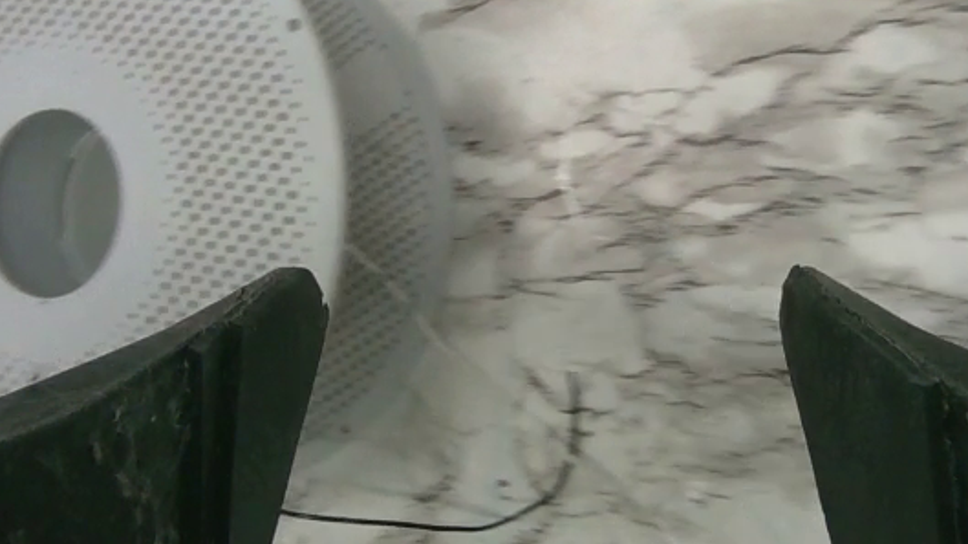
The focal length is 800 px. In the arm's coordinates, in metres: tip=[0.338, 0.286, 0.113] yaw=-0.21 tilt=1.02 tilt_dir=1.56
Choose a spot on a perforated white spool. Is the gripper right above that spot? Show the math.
Perforated white spool: pixel (94, 2)
Where the gripper would land: (658, 283)
Gap right in the picture ≈ -0.145 m
Gap up in the picture ≈ 0.080 m
Picture right, in the arm's axes = (cos(yaw), sin(yaw)) = (cos(-0.21), sin(-0.21)) = (0.978, -0.208)
Picture up, in the arm's axes = (-sin(yaw), cos(yaw)) = (0.208, 0.978)
Move = gap right · picture right + gap up · picture up = -0.145 · (0.978, -0.208) + 0.080 · (0.208, 0.978) = (-0.125, 0.108) m
Target = tip + move = (0.338, 0.286) + (-0.125, 0.108) = (0.213, 0.394) m
Length of the move = √((-0.125)² + 0.108²) = 0.165 m
Lined up (within 0.02 m)? 0.165 ≥ 0.02, so no
